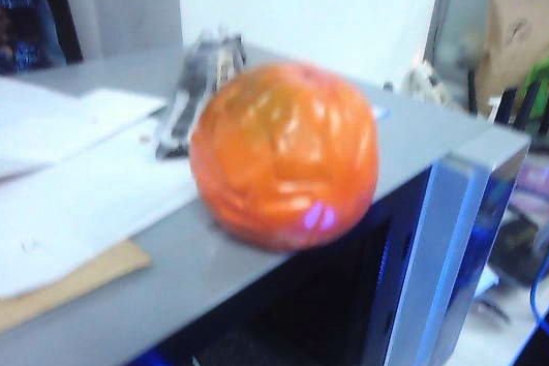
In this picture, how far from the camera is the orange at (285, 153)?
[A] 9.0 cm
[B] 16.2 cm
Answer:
B
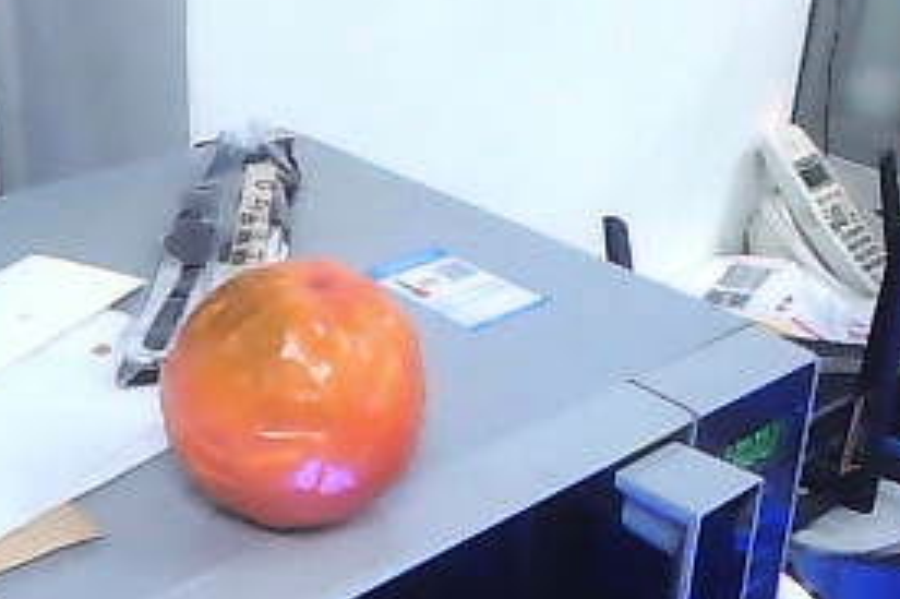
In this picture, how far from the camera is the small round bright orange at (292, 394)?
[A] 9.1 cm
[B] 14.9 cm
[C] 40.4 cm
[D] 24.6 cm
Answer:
C
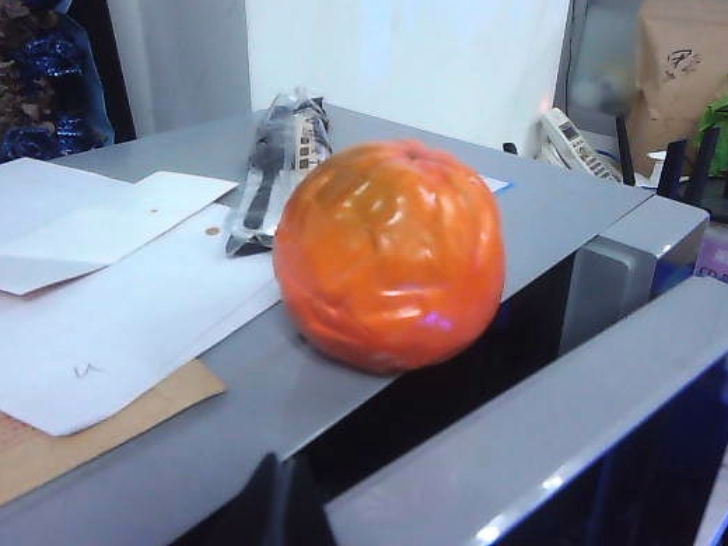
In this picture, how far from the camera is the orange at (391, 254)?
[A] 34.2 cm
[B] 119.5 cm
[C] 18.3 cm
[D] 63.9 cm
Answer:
C
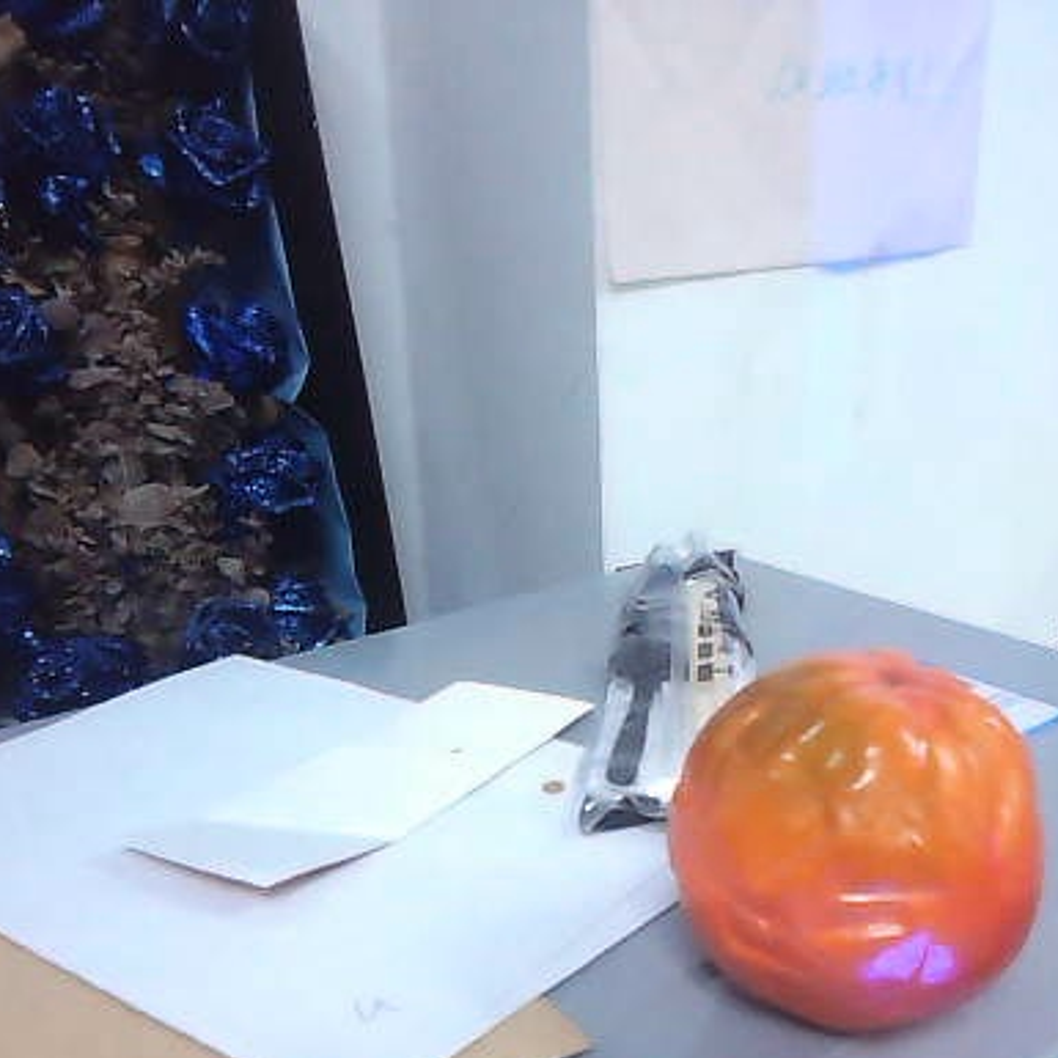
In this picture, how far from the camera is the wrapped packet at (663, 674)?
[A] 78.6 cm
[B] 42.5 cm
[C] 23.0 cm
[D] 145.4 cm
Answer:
B
